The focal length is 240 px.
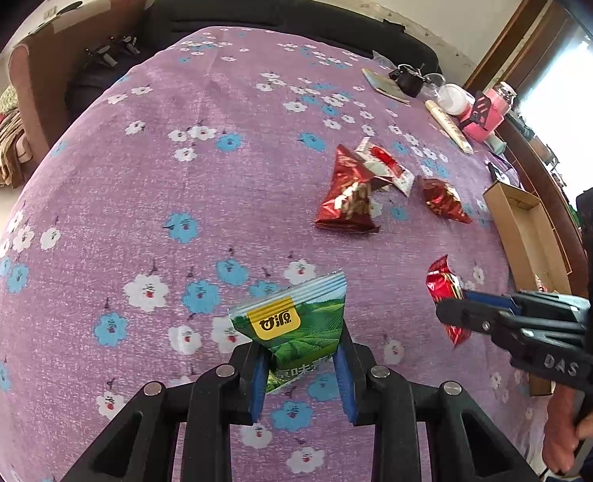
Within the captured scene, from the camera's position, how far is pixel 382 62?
91.7 cm

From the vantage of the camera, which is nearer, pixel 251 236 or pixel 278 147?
pixel 251 236

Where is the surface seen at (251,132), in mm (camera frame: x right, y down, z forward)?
(-43, -104, 214)

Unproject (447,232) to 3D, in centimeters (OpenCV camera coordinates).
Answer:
(16.2, -1.2, 22.6)

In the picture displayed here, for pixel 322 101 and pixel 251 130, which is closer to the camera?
pixel 251 130

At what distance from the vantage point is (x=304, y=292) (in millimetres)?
100

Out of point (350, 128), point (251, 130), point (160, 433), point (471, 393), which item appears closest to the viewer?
point (160, 433)

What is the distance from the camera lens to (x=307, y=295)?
10.0 centimetres

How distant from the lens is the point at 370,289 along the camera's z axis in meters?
0.166

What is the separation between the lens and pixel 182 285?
0.431ft

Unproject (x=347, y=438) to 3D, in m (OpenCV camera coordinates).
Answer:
(0.030, 0.116, 0.108)

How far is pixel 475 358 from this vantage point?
15.9 cm

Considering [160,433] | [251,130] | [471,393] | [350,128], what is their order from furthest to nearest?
1. [350,128]
2. [251,130]
3. [471,393]
4. [160,433]

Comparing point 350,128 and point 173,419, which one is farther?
point 350,128

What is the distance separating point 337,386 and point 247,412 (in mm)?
83

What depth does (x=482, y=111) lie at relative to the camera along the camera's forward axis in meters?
0.364

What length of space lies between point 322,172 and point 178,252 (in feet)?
0.453

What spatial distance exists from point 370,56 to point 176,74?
1.267 m

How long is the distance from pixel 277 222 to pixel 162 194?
88 mm

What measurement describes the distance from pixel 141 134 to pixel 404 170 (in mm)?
270

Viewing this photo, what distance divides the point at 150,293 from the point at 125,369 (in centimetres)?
4.8

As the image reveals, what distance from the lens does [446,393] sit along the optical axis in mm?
57

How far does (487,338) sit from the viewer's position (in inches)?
6.83
